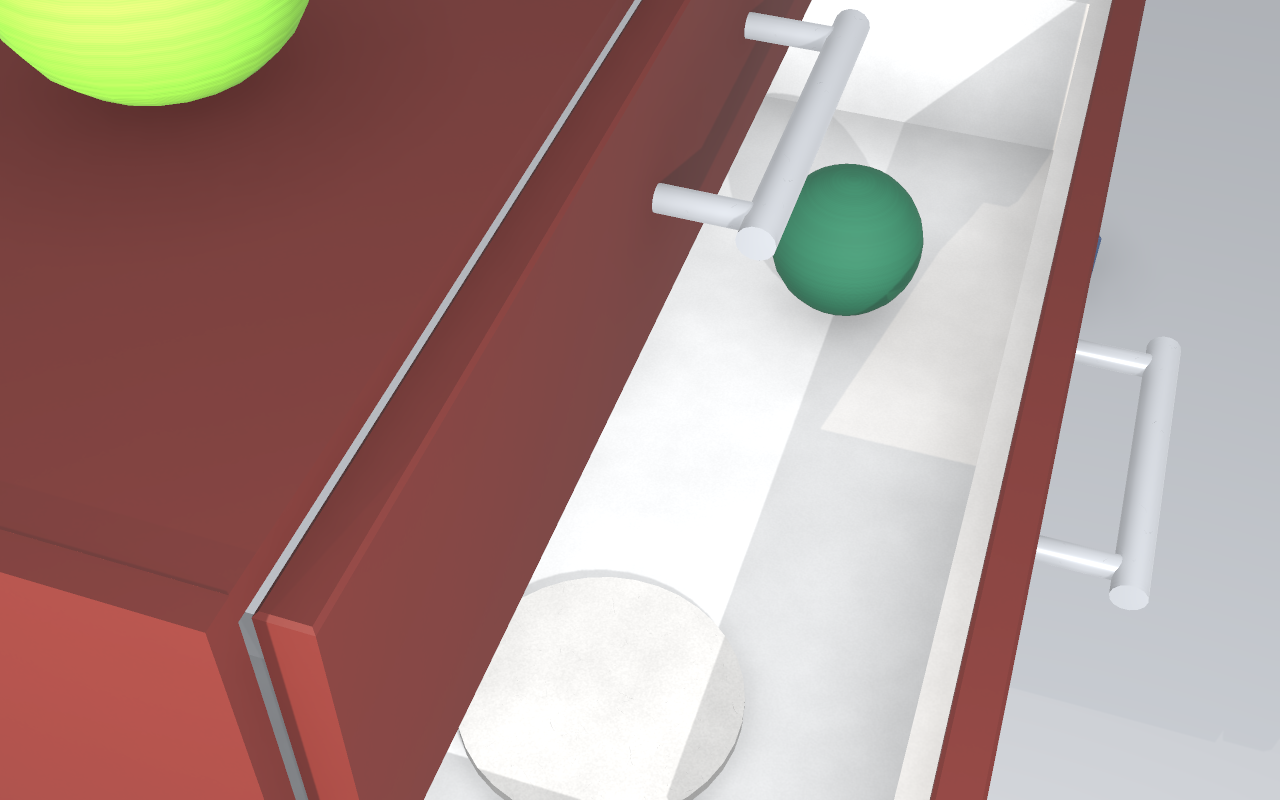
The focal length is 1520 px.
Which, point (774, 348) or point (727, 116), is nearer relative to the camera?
point (727, 116)

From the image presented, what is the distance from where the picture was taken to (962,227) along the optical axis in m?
0.62

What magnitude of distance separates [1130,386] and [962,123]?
154mm

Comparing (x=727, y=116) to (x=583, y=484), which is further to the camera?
(x=583, y=484)

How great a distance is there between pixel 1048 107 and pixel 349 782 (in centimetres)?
46.6

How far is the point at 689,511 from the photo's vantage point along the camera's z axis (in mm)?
516

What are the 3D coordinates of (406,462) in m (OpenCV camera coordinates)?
(-0.043, 0.011, 0.278)

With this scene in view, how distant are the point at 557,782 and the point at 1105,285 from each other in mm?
446

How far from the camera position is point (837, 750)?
17.78 inches

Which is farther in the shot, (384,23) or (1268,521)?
(1268,521)

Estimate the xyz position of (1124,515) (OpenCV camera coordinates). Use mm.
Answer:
(145, 34, 454)

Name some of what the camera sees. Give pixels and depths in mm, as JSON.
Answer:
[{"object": "coaster", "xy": [606, 697], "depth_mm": 460}]

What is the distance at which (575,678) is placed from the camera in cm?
46.5

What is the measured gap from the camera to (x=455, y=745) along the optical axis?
45.3 centimetres

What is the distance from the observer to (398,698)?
29.9 cm

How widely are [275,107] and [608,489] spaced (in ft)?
0.72

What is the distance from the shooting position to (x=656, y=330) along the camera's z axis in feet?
1.90

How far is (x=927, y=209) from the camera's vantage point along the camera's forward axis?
62.9 cm
